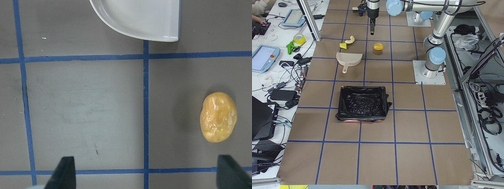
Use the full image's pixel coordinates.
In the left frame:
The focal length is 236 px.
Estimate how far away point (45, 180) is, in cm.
50.3
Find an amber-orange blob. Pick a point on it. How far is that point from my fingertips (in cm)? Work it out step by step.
Where the fingertips would meet: at (145, 157), depth ≈ 15.9 cm
Amber-orange blob: at (219, 116), depth ≈ 42.2 cm
Ahead = object depth - fingertip depth = 42.2 - 15.9 = 26.3 cm
Right of the fingertips ≈ 15.1 cm
Down from the fingertips ≈ -0.8 cm
Distance = √(ahead² + right² + down²) = √(26.3² + 15.1² + (-0.8)²) = 30.3 cm
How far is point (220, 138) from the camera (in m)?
0.425
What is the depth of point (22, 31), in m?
0.443
